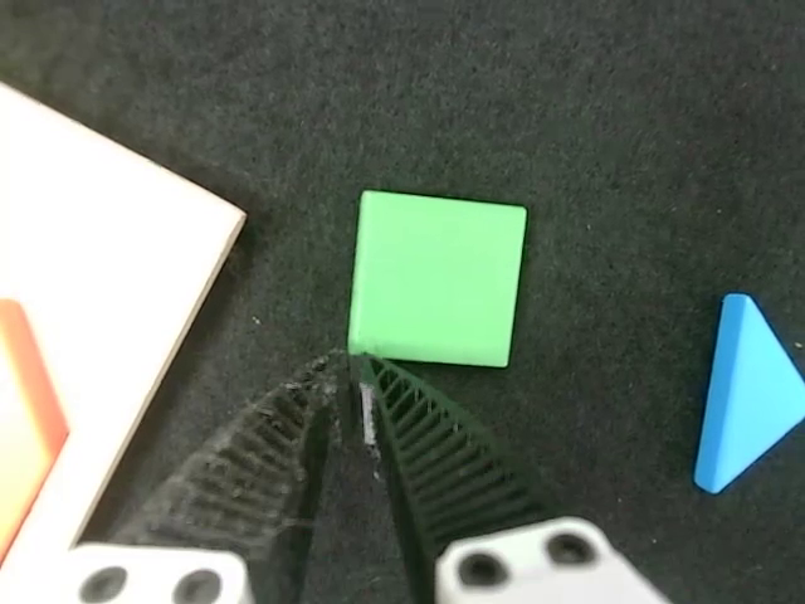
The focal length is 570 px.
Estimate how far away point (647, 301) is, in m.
0.14
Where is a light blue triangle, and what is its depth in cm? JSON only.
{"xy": [742, 397], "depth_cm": 13.6}
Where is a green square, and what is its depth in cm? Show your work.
Pixel: (439, 278)
Edges: (353, 272), (518, 287)
Apparent size = √((518 − 353)² + (287 − 272)²) = 166 px
Actual size ≈ 3.7 cm
Depth = focal length × actual size / apparent size = 570 × 3.7 / 166 = 12.7 cm
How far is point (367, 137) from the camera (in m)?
0.13
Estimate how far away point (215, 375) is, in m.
0.13
